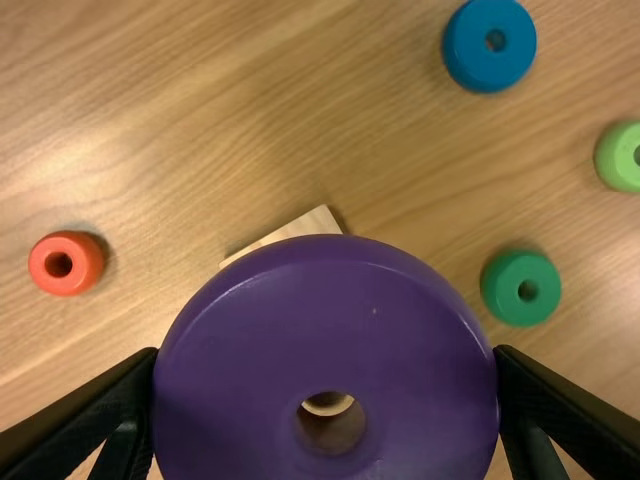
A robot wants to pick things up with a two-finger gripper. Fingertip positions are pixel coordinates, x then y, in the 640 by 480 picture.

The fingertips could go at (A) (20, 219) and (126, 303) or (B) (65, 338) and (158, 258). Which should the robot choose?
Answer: A

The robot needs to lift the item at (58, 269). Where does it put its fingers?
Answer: [[62, 215], [84, 308]]

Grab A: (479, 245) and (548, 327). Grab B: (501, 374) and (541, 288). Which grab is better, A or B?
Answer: A

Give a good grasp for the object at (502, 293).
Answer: [[500, 335], [528, 238]]

